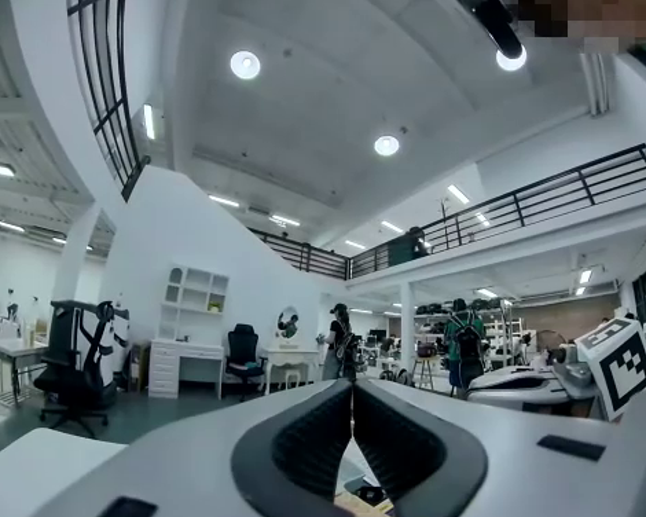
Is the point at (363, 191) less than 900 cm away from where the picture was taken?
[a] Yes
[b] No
a

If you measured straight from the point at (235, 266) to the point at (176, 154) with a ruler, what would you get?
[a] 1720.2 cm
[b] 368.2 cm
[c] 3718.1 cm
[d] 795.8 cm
b

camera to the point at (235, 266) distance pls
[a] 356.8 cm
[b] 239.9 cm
a

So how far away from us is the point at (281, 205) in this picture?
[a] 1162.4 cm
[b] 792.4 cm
b

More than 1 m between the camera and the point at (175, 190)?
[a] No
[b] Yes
b

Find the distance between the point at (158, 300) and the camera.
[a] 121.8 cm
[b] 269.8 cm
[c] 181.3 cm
b

